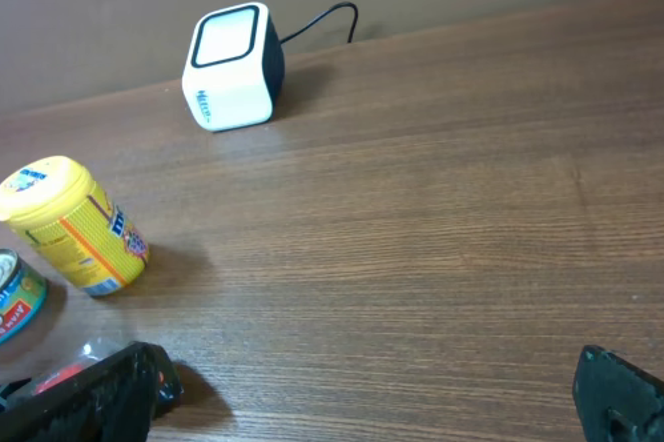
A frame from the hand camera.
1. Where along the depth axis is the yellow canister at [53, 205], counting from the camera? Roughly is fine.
approximately 26 cm
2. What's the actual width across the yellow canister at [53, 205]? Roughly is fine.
approximately 6 cm
